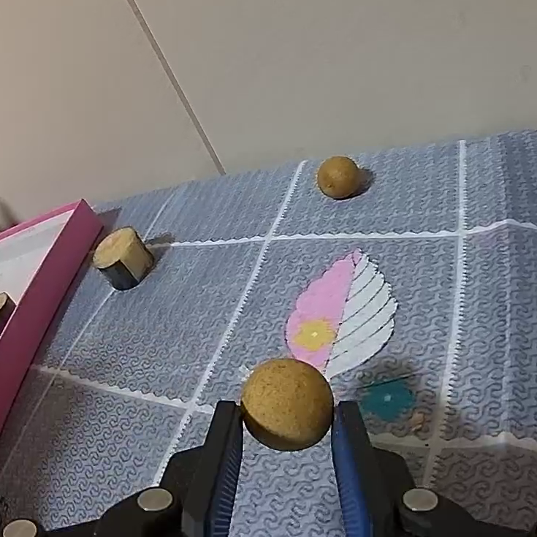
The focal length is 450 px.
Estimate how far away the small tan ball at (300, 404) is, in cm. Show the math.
Physical span ≈ 2.5 cm
Edge pixels: (241, 404), (333, 404)
Span in pixels = 333 − 241 = 92 px
Depth = focal length × physical span / span in pixels = 450 × 2.5 / 92 = 12.2 cm
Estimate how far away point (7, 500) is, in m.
0.19
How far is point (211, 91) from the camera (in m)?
0.29
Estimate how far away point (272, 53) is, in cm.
25.3
